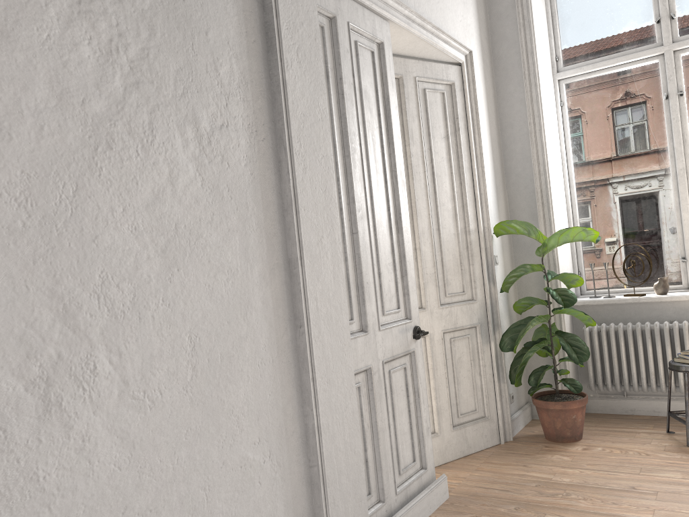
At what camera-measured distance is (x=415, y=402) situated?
11.2 feet

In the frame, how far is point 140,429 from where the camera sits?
5.97ft

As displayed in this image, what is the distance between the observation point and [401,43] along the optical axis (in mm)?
3902

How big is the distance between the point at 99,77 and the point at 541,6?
4.40m

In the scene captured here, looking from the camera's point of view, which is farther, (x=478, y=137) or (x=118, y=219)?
(x=478, y=137)

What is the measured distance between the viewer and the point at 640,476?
11.5 ft

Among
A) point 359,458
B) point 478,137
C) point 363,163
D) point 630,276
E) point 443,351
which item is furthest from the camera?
point 630,276

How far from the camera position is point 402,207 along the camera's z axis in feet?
11.3

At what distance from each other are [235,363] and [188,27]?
4.01 feet

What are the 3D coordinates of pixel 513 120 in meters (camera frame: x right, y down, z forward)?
(1.40, -1.19, 4.93)

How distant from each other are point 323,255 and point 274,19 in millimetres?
1018

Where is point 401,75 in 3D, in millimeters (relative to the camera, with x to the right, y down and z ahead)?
(388, -1288, 4077)

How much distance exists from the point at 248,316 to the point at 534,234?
9.28 feet

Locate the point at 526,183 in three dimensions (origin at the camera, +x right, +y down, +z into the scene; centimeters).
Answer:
(150, -66, 490)

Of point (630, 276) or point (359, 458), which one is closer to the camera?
point (359, 458)

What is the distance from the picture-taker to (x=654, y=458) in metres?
3.78

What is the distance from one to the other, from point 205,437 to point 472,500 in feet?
6.55

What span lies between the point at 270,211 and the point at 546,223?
122 inches

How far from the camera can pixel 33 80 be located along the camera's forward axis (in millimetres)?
1634

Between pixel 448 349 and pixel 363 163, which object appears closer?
pixel 363 163

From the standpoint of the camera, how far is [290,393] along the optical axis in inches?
95.4

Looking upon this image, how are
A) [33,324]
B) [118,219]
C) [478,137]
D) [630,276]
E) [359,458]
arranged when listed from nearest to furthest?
[33,324] < [118,219] < [359,458] < [478,137] < [630,276]

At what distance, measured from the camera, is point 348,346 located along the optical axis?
281 centimetres
